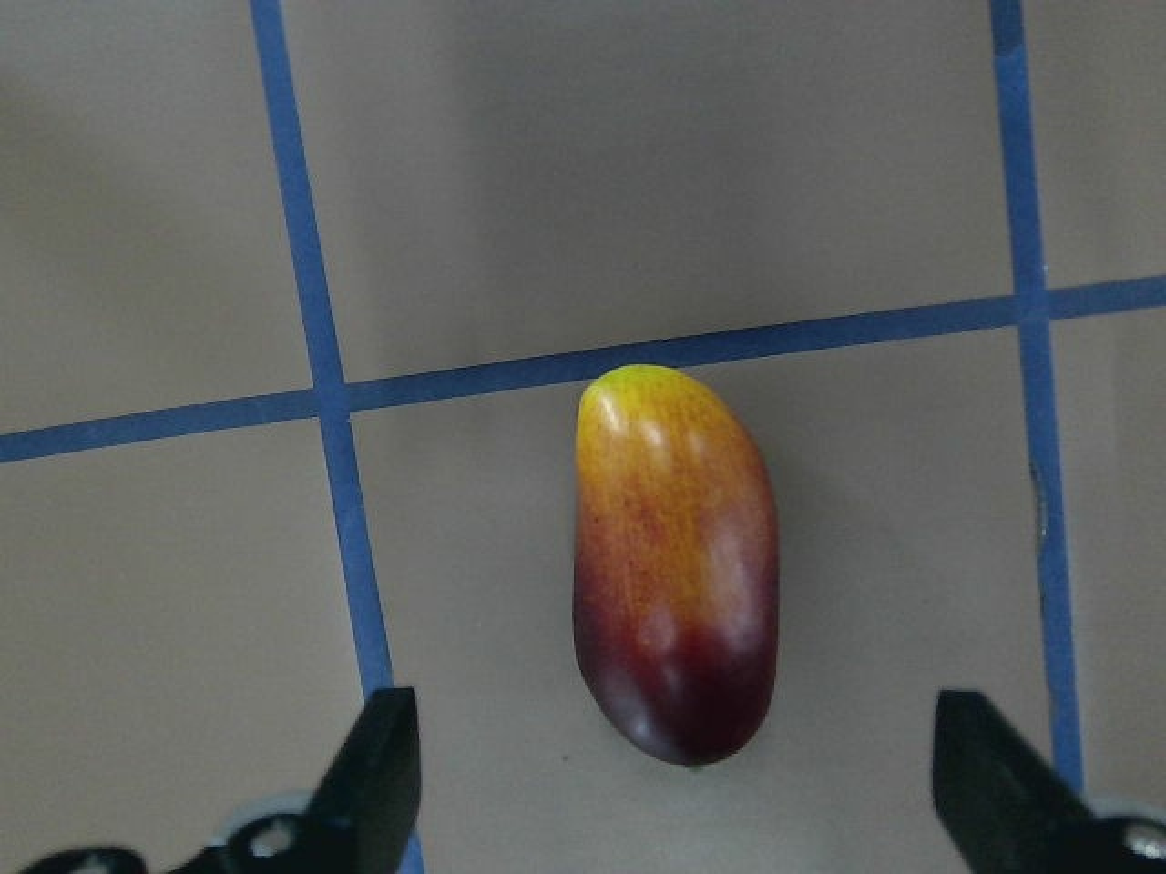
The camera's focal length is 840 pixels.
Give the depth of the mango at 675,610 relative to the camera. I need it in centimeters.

About 22.4 centimeters

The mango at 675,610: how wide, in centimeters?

About 5.6 centimeters

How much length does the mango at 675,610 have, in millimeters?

About 108 millimeters

